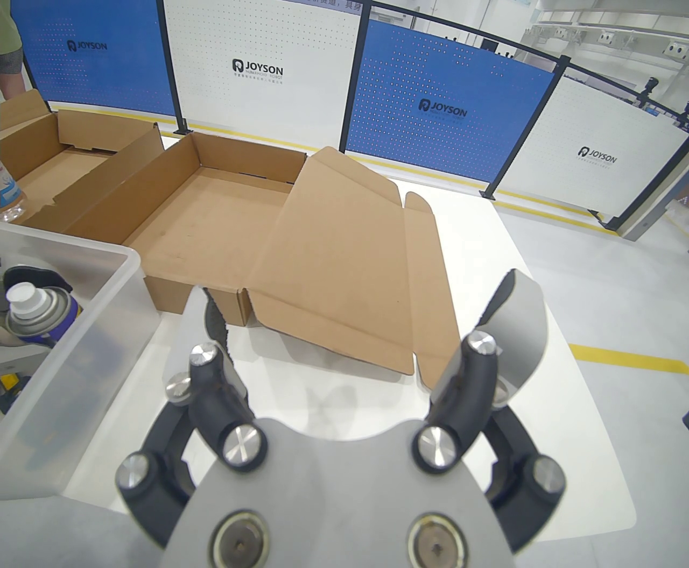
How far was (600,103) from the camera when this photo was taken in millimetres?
1833

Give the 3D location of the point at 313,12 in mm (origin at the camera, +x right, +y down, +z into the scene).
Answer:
(-224, -1805, 1680)

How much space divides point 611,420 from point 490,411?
177.6 cm

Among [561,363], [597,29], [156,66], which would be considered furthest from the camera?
[597,29]

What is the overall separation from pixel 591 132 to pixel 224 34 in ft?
9.918

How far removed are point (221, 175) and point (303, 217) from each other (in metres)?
0.250

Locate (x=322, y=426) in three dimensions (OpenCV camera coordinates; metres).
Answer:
(-0.022, 0.146, 0.241)

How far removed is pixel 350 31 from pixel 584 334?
252.9 cm

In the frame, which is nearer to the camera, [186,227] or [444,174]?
[186,227]

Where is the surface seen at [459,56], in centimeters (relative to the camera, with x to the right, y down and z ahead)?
(82.9, -157.2, 178.4)

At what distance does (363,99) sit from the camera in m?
2.051

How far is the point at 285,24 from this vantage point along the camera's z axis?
5.708 ft

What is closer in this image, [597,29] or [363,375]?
[363,375]

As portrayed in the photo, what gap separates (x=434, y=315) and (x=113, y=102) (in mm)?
3390

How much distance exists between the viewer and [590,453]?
0.852 ft

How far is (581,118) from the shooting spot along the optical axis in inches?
76.24

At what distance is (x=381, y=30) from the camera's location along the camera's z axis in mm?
1729

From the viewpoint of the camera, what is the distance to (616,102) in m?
1.807

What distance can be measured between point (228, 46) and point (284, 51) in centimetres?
44.1

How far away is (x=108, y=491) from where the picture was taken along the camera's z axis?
17.9 cm

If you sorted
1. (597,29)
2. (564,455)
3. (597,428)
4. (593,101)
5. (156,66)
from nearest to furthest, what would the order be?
(564,455) < (597,428) < (593,101) < (156,66) < (597,29)

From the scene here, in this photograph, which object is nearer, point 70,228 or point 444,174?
point 70,228

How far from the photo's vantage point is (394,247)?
411 mm
